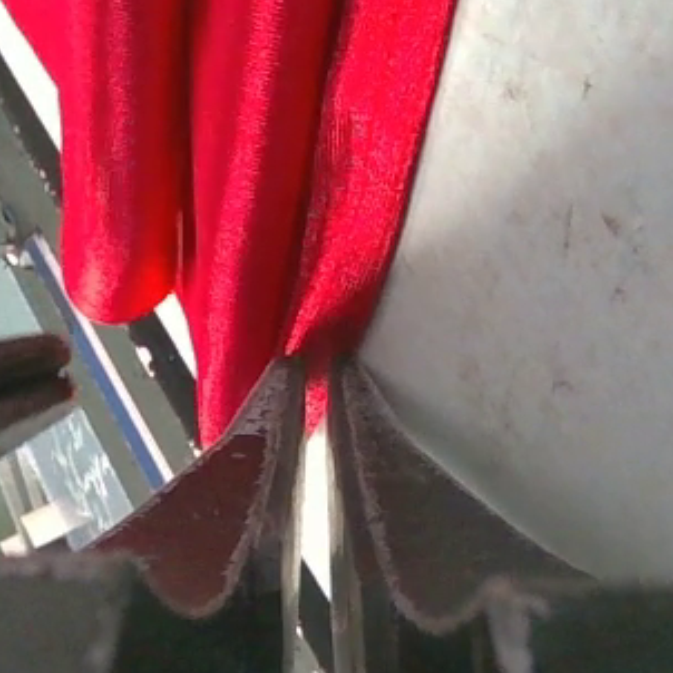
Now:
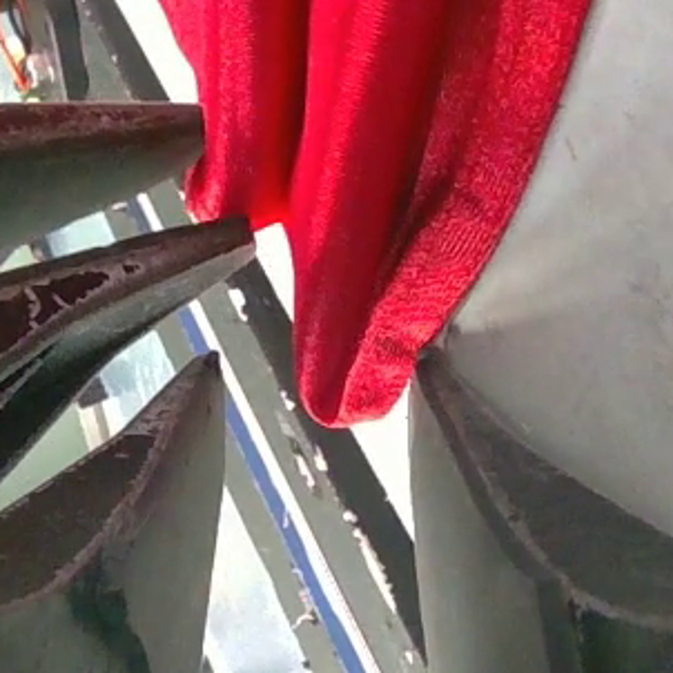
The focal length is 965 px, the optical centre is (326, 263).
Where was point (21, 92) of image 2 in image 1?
out of view
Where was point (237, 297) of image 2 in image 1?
[144, 354]
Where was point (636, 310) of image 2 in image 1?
[465, 394]
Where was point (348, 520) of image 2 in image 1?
hidden
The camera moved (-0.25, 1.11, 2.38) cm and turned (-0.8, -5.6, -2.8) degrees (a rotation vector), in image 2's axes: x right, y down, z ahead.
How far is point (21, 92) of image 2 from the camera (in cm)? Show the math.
In image 1: out of view, so can't triangulate
Depth: about 41.0 cm
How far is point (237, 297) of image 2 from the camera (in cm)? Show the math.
In image 1: (144, 354)
Lens distortion: small
Without the rotation = (144, 354) rotated by (0.8, 5.6, 2.8) degrees = (237, 333)
Shift in y = 333 - 297 = 36 px
Pixels from centre = 333 - 263 = 70 px
Depth = (focal length * move down - pixels from centre * move ahead) / shift = (965 * 1.11 - 70 * 2.38) / 36 = (1071.15 - 166.6) / 36 = 904.55 / 36 = 25.1 cm
